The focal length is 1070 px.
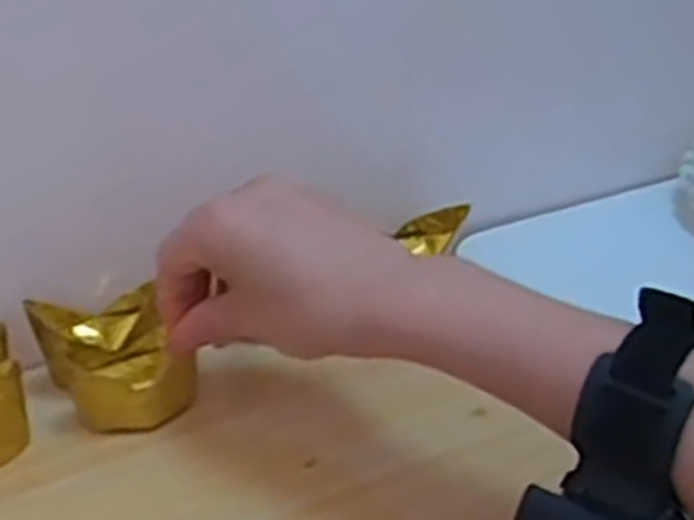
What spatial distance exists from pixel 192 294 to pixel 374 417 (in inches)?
3.68

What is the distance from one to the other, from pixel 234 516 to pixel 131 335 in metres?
0.100

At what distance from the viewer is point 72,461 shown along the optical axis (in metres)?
0.466

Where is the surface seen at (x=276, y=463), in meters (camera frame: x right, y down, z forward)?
(-0.029, 0.087, 0.461)

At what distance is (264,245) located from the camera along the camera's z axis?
0.399m

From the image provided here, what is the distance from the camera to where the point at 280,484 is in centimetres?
44.8

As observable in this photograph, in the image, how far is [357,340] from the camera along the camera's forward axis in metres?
0.386

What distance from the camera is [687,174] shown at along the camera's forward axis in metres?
0.589

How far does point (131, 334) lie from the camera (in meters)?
0.490

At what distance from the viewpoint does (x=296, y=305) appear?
0.398 m

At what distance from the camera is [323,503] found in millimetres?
438

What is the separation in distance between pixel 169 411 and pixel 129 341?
0.122 feet

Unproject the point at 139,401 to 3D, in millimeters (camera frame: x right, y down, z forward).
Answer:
(-85, 60, 463)

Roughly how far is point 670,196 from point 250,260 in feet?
0.963

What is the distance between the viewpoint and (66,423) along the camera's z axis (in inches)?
19.06

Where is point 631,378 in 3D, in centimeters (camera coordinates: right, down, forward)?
(9.0, 3.8, 33.1)
